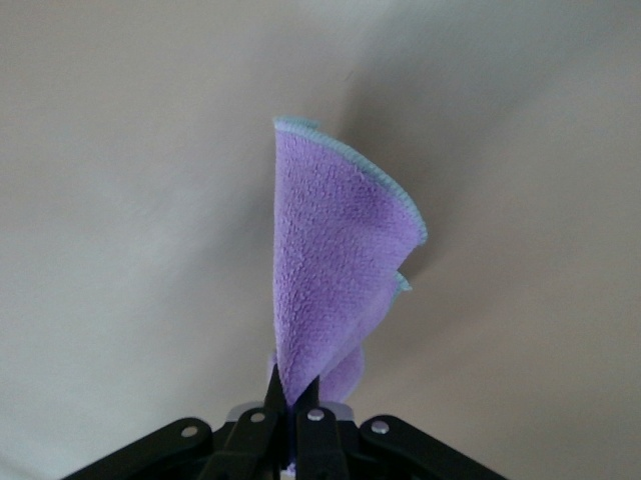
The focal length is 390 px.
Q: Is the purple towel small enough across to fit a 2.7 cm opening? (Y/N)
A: N
